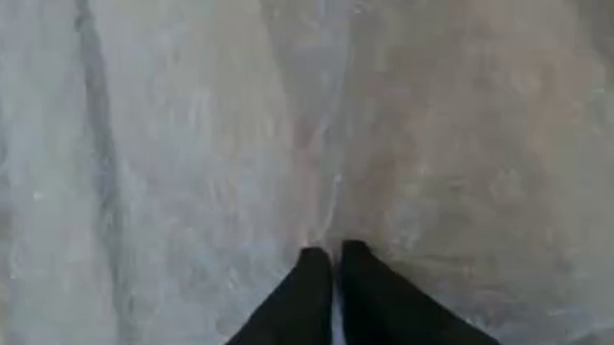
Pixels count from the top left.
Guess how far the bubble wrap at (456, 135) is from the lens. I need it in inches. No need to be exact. 4 in
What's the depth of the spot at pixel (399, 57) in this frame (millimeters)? 107 mm
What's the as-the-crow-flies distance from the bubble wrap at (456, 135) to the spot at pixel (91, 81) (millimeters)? 85 mm
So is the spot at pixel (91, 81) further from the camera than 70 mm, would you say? yes
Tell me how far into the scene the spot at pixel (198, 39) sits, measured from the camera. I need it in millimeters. 119 mm
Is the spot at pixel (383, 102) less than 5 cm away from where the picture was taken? no
